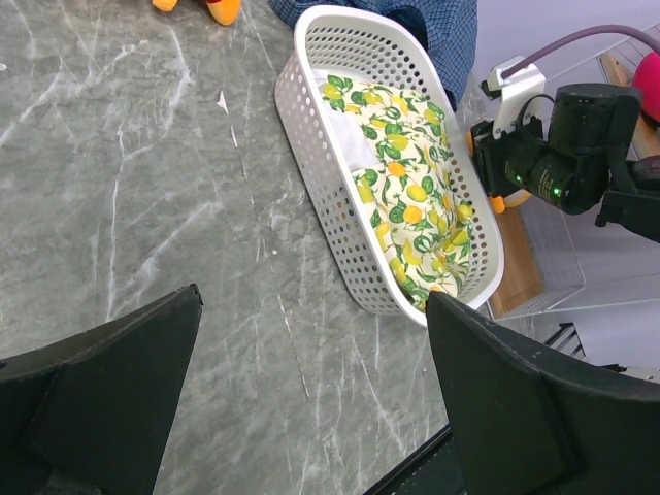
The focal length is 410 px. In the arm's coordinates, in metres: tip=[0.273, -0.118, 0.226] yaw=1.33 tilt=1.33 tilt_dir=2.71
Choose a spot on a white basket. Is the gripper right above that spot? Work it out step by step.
White basket: pixel (354, 43)
Spot straight below the gripper: (148, 355)
Offset right in the image ≈ 0.151 m
Offset up in the image ≈ 0.373 m
Image right, in the arm's axes = (cos(yaw), sin(yaw)) = (cos(1.33), sin(1.33)) = (0.238, 0.971)
Image up, in the arm's axes = (-sin(yaw), cos(yaw)) = (-0.971, 0.238)
Move = offset right × image right + offset up × image up = 0.151 × (0.238, 0.971) + 0.373 × (-0.971, 0.238) = (-0.326, 0.235) m
Goal = tip + move = (0.273, -0.118) + (-0.326, 0.235) = (-0.053, 0.117) m
Distance to move = √((-0.326)² + 0.235²) = 0.402 m
Lined up (within 0.02 m)? 0.402 ≥ 0.02, so no
